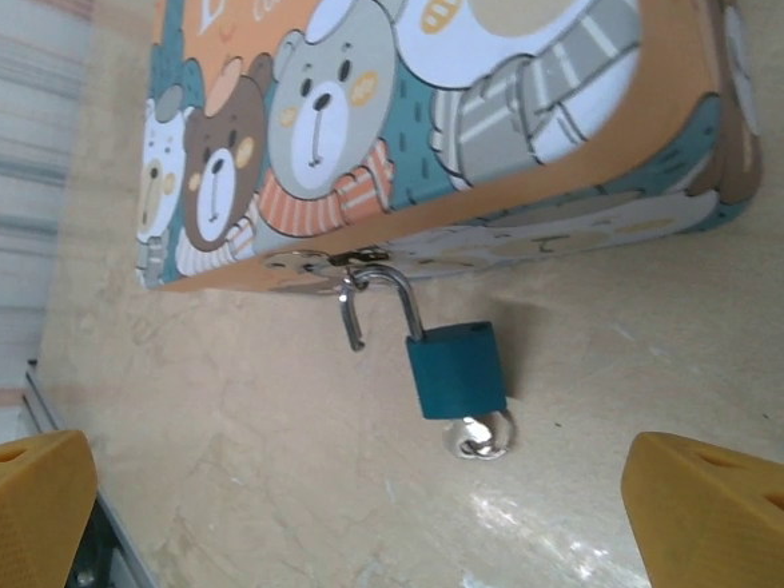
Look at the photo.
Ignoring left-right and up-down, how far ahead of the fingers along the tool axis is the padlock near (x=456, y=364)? 48mm.
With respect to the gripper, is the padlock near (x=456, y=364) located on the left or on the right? Right.
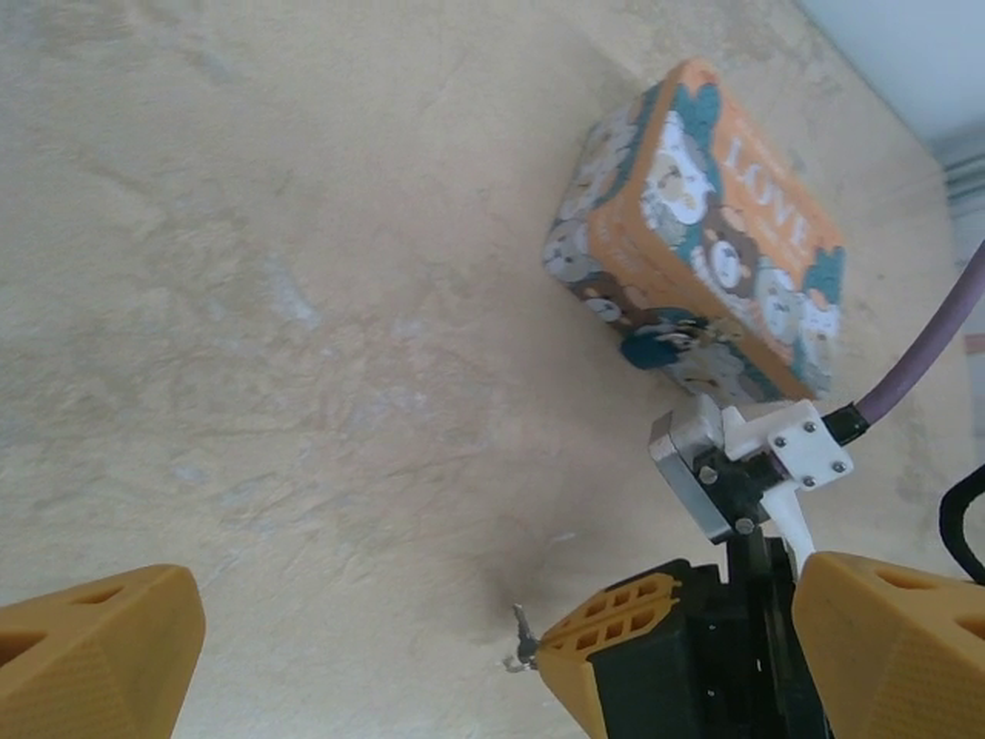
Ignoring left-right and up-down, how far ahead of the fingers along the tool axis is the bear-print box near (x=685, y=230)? 223mm.
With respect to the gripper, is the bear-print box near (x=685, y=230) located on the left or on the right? Right.
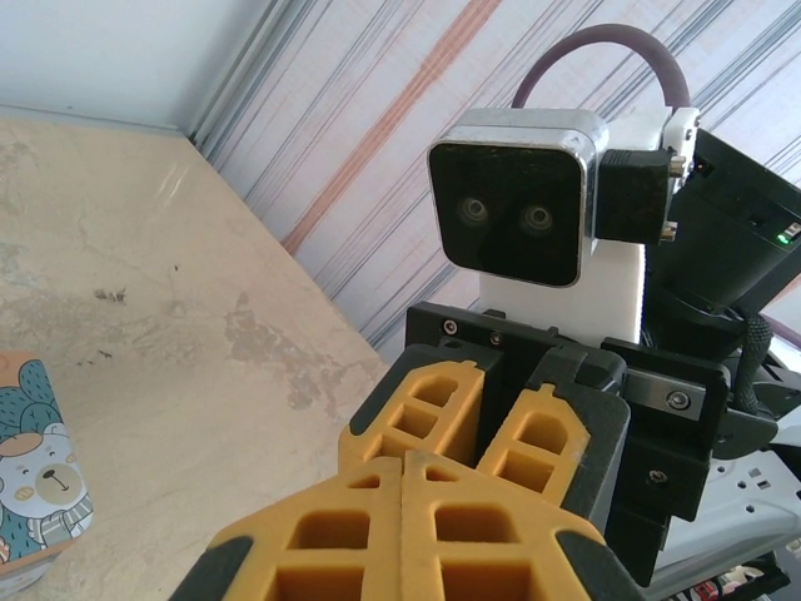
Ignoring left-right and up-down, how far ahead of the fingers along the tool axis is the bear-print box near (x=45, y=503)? 120mm.
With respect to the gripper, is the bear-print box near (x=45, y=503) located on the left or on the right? Left.
